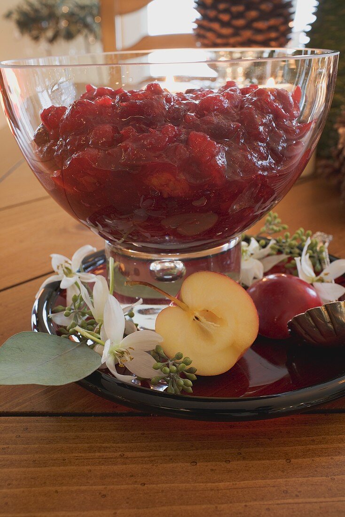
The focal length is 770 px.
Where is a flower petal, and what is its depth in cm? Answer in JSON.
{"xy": [113, 320], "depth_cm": 40.5}
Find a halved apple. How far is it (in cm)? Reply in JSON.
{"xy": [209, 322], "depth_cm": 41.4}
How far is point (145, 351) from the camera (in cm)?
41.8
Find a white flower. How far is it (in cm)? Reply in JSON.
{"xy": [127, 345], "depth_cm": 40.5}
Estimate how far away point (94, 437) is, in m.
0.384
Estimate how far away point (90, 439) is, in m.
0.383
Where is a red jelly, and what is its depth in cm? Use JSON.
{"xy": [173, 161], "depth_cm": 40.7}
